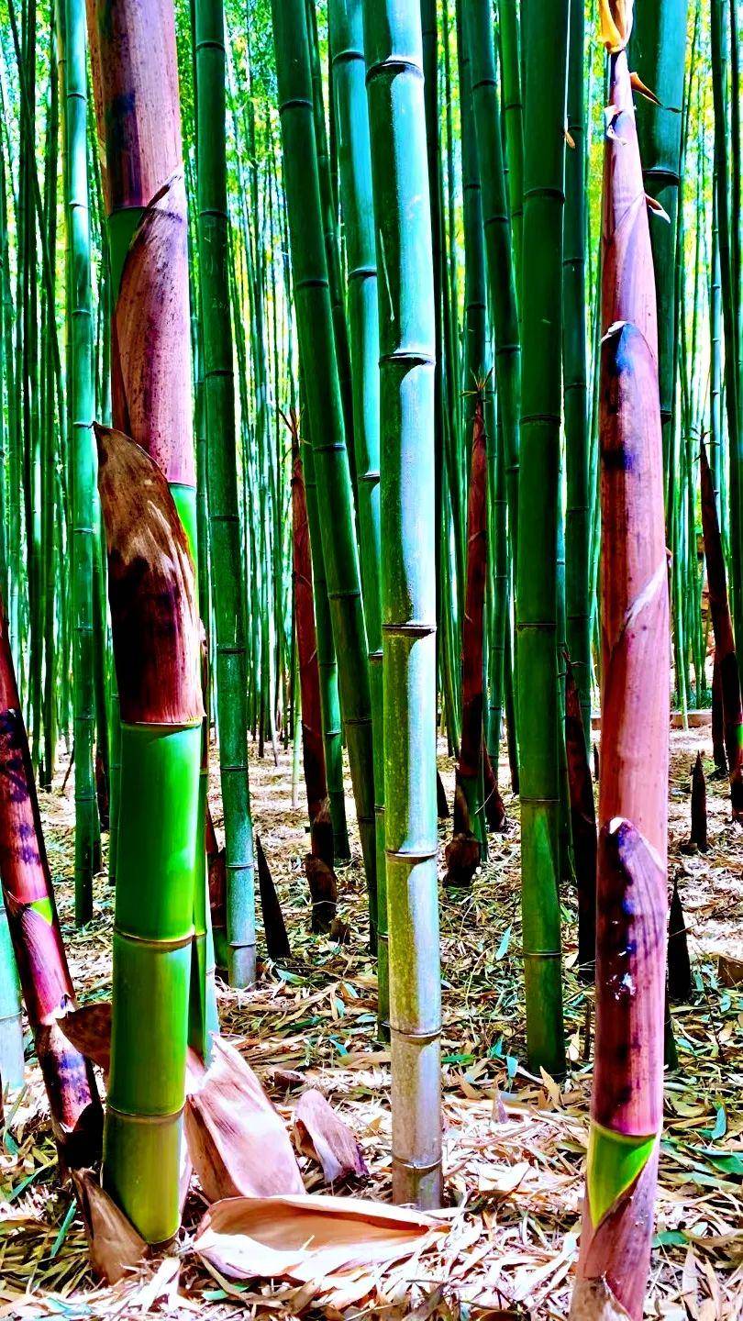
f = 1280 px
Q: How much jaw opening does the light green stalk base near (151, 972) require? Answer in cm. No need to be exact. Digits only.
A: 9
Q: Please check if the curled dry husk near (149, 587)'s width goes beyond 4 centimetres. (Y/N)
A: Y
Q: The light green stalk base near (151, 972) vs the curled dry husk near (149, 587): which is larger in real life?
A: light green stalk base
